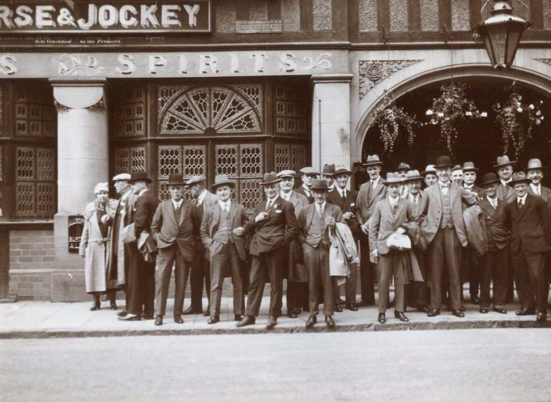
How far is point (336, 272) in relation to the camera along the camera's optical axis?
9.62 meters

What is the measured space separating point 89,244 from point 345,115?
17.9 feet

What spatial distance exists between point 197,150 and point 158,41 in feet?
7.44

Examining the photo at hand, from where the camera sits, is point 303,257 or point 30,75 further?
point 30,75

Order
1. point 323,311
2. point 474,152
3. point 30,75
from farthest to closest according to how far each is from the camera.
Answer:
point 474,152 → point 30,75 → point 323,311

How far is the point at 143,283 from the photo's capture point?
34.0 feet

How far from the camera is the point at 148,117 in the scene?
13086mm

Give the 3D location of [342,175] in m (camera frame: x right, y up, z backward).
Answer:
(1.15, 0.44, -11.26)

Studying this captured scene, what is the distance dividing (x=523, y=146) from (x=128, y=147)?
8553mm

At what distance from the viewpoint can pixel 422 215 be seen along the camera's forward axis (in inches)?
409

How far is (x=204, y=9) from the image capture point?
12.9 meters

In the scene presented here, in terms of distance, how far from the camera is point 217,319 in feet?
32.6

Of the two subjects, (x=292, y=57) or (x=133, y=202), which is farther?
(x=292, y=57)

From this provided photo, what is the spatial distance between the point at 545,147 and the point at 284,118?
6174 mm

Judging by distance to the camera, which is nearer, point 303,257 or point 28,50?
point 303,257

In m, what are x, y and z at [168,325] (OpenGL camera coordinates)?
(-1.59, -1.85, -9.74)

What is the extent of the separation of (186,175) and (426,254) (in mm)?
5134

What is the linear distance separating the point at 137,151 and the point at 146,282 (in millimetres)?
3720

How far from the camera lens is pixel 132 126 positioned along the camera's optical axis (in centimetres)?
1327

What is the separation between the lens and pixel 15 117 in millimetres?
12852

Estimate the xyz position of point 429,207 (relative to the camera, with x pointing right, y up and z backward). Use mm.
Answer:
(2437, -102, -10344)

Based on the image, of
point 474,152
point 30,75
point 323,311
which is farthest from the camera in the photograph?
point 474,152

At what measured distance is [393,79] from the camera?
13148 mm
